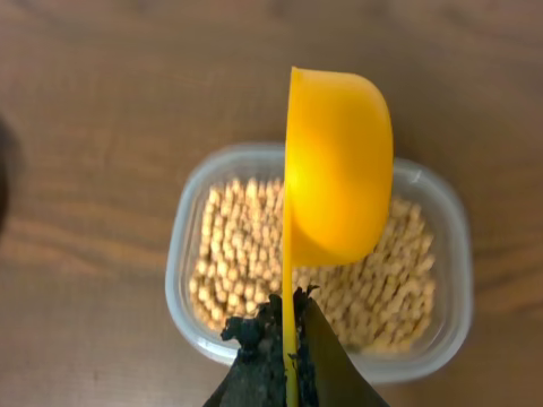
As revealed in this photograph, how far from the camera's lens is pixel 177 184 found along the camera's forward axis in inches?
11.16

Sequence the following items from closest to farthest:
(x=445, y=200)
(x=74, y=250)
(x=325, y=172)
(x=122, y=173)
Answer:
1. (x=325, y=172)
2. (x=445, y=200)
3. (x=74, y=250)
4. (x=122, y=173)

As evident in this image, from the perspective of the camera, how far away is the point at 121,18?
0.337 metres

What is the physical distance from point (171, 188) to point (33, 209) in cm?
10.3

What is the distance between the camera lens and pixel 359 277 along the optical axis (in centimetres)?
21.7

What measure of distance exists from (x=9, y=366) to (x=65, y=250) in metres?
0.080

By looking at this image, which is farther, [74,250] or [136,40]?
[136,40]

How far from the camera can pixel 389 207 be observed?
0.225 m

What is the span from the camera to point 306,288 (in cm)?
21.2

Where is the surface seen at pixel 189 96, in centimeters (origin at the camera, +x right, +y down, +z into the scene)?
(-6.9, -9.0, 31.0)

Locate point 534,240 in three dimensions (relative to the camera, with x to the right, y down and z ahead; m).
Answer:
(0.201, 0.028, 0.274)

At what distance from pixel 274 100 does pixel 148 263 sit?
16.6 centimetres

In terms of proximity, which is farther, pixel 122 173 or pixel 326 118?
pixel 122 173

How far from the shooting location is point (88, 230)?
27.1cm

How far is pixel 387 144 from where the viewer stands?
0.335 feet

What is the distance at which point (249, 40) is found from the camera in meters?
0.331

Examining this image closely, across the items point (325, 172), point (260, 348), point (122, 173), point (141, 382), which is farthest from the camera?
point (122, 173)

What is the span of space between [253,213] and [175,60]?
0.183m

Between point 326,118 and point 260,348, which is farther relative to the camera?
point 326,118

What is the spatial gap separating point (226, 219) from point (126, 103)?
0.531 ft

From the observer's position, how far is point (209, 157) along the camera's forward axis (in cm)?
29.2

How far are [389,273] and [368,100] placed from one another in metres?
0.137

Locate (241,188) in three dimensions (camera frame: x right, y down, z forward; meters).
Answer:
(-0.018, -0.009, 0.221)
